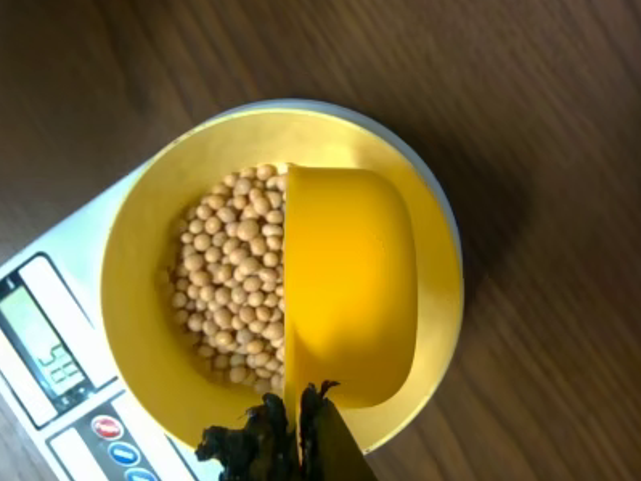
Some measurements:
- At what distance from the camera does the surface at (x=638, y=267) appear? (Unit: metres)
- 0.258 metres.
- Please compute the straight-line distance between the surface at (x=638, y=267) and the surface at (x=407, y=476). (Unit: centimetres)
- 14.8 centimetres.
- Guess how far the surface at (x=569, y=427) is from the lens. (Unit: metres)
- 0.257 metres.
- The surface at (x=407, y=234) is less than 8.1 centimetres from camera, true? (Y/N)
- N.
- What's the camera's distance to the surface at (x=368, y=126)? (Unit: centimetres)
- 22.7 centimetres.
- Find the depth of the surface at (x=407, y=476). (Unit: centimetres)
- 25.4 centimetres.
